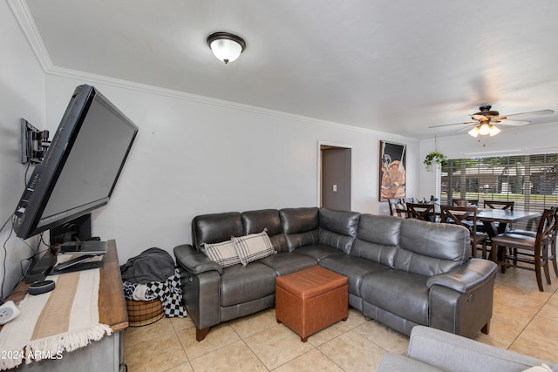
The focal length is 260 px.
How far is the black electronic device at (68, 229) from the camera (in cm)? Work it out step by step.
Edge pixels: (49, 233), (91, 226)
Actual size ≈ 38.9 cm
Size in pixels = sqrt((91 - 49)^2 + (233 - 226)^2) = 43 px
Distance from the camera = focal length * actual size / size in pixels = 260 * 38.9 / 43 = 235.2 cm
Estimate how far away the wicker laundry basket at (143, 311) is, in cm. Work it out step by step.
Edge pixels: (127, 313), (164, 313)
Actual size ≈ 34.4 cm
Size in pixels = 164 - 127 = 37 px
Distance from the camera = focal length * actual size / size in pixels = 260 * 34.4 / 37 = 241.7 cm
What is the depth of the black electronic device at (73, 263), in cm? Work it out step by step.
Edge pixels: (54, 267), (99, 256)
Actual size ≈ 29.8 cm
Size in pixels = sqrt((99 - 54)^2 + (267 - 256)^2) = 46 px
Distance from the camera = focal length * actual size / size in pixels = 260 * 29.8 / 46 = 168.4 cm
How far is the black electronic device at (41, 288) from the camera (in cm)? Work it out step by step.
Edge pixels: (27, 290), (55, 284)
Actual size ≈ 14.5 cm
Size in pixels = sqrt((55 - 27)^2 + (290 - 284)^2) = 29 px
Distance from the camera = focal length * actual size / size in pixels = 260 * 14.5 / 29 = 130.0 cm
